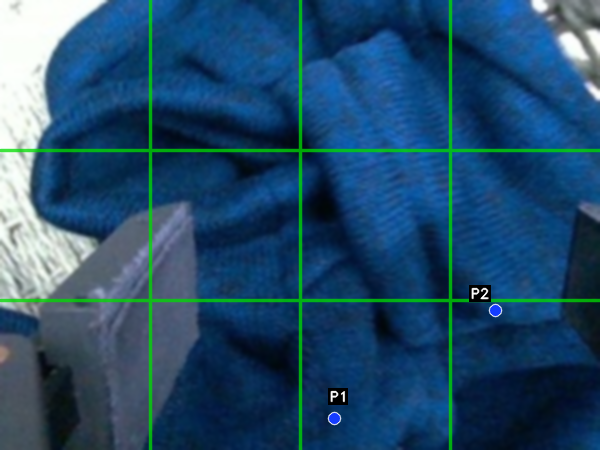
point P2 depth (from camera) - 12.7 centimeters
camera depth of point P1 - 13.6 centimeters
